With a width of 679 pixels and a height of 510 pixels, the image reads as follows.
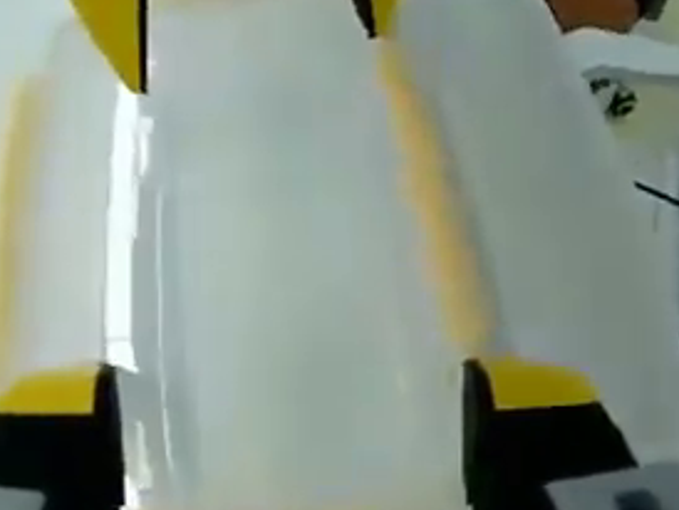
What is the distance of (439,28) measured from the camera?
0.271m

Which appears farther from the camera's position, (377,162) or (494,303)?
(377,162)

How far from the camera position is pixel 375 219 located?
232 mm

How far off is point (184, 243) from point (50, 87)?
13.5cm

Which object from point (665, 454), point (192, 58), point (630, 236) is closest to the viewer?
point (665, 454)

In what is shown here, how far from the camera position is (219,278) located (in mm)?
222

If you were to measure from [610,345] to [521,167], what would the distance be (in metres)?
0.096

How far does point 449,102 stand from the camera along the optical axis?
0.829 ft

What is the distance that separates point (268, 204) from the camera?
23.4 centimetres

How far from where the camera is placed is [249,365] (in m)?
0.209

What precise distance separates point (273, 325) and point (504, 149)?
0.136m

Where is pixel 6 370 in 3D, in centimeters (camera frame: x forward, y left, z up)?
(20.3, 14.9, -6.3)

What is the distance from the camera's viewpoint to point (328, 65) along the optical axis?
26.2cm

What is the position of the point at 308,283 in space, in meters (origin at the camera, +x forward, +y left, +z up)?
(0.221, 0.013, -0.012)

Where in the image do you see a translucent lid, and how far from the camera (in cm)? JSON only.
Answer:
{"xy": [273, 206], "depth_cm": 23.4}

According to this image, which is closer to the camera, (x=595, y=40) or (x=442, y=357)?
(x=442, y=357)

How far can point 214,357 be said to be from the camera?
210 millimetres

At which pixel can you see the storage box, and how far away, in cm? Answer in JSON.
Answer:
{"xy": [249, 276], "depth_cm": 22.2}

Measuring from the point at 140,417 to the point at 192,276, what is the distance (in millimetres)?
66
